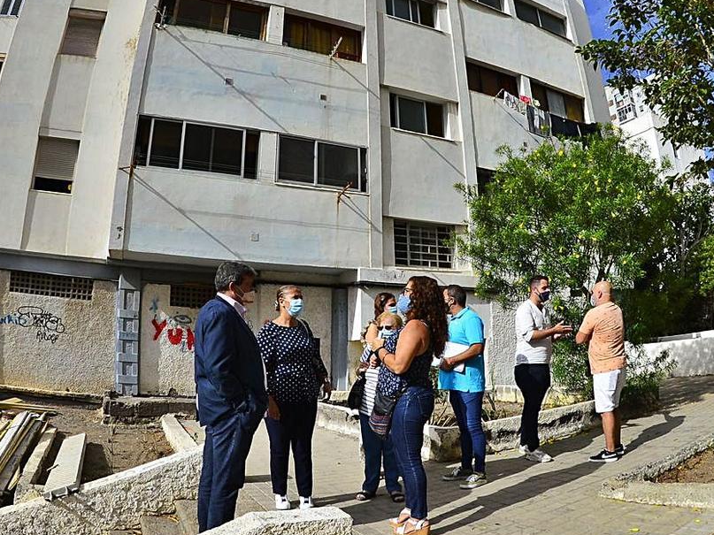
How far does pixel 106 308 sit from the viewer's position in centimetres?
1286

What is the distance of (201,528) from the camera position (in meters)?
3.87

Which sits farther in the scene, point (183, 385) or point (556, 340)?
point (183, 385)

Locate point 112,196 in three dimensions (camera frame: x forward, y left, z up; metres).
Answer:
(12.29, 5.24, 1.52)

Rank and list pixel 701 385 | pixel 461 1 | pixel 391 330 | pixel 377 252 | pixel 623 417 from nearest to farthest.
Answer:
pixel 391 330, pixel 623 417, pixel 701 385, pixel 377 252, pixel 461 1

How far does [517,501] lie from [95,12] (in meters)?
15.5

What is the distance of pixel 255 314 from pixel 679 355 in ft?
36.7

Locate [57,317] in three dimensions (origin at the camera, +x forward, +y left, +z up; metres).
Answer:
(12.61, 6.58, -1.09)

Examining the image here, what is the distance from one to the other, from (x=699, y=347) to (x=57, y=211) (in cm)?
1611

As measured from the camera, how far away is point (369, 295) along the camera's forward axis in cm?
1392

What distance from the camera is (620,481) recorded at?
16.1 feet

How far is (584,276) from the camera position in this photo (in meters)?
9.39

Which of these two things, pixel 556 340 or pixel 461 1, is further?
pixel 461 1

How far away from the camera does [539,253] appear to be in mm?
9681

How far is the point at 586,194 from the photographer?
934cm

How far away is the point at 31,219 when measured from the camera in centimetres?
1296

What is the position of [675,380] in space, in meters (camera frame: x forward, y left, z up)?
(13.98, -7.60, -2.71)

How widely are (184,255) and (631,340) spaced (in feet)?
28.7

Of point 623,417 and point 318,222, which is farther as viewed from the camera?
point 318,222

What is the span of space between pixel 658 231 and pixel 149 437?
358 inches

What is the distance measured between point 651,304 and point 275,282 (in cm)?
808

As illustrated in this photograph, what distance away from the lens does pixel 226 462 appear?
369 cm

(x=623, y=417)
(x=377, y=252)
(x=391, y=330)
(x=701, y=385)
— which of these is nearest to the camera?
(x=391, y=330)
